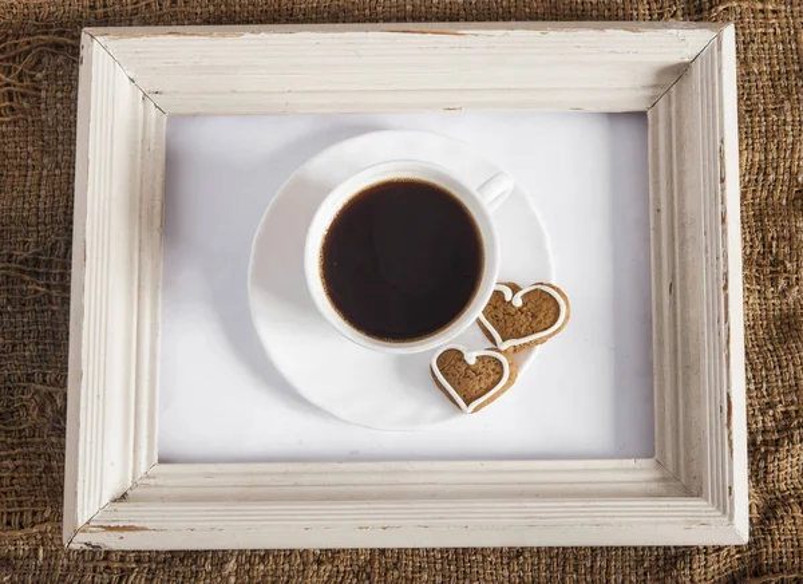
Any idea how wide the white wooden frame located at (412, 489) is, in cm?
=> Just about 32.2 cm.
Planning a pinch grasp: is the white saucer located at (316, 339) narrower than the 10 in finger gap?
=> yes
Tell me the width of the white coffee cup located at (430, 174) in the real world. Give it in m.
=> Something like 0.087 m.
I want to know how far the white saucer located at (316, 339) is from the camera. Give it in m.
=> Around 0.559 m.
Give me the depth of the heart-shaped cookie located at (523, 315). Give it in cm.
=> The camera is 54.9 cm from the heart-shaped cookie located at (523, 315).
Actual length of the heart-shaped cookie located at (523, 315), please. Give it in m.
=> About 0.044 m, I think.
